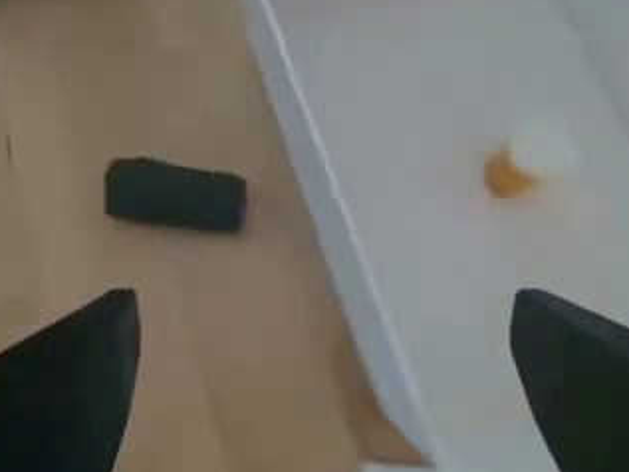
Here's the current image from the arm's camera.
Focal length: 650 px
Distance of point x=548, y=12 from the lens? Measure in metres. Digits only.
0.545

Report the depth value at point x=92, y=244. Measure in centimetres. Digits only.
48.2

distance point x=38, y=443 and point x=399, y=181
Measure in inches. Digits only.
17.9

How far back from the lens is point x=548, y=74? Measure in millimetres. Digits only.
534

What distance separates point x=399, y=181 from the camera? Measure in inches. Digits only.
20.0

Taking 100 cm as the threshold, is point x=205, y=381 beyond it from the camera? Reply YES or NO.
NO

